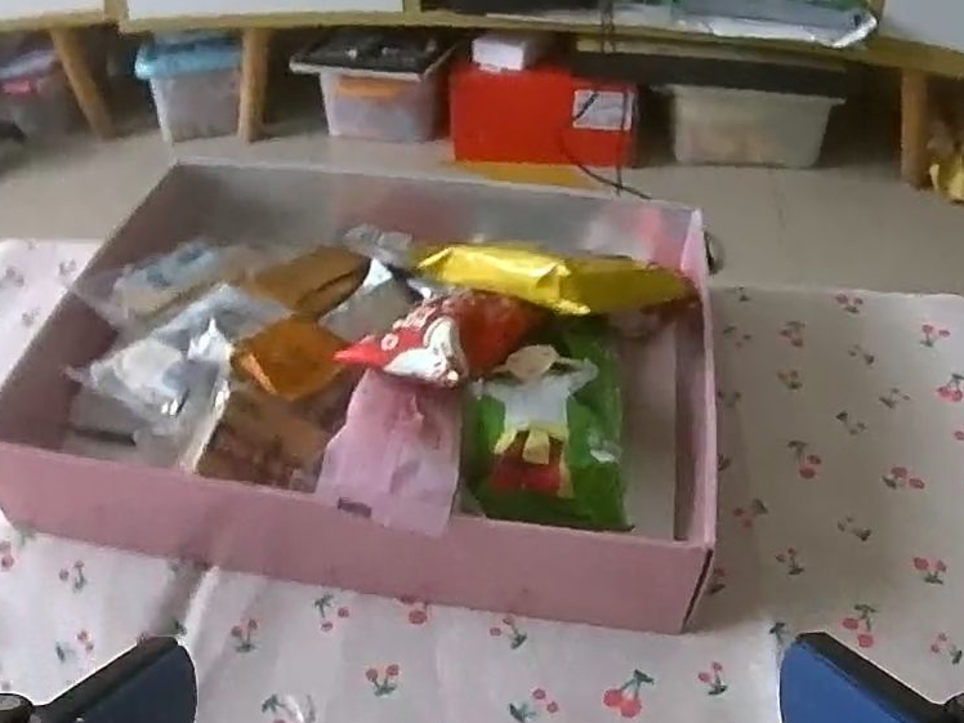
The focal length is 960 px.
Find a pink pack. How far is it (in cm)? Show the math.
Position in the image: (391, 464)
Edge pixels: (334, 436), (459, 469)
Size in the image = sqrt((459 - 334)**2 + (469 - 436)**2) = 129 px
Physical size ~ 3.8 cm
Depth = focal length * physical size / size in the image = 960 * 3.8 / 129 = 28.3 cm
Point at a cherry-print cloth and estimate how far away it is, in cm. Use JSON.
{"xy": [949, 482], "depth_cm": 35.2}
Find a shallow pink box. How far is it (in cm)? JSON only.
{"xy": [641, 581], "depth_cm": 28.8}
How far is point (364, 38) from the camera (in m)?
1.117
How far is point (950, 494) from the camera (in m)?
0.347
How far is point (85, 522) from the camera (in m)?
0.314
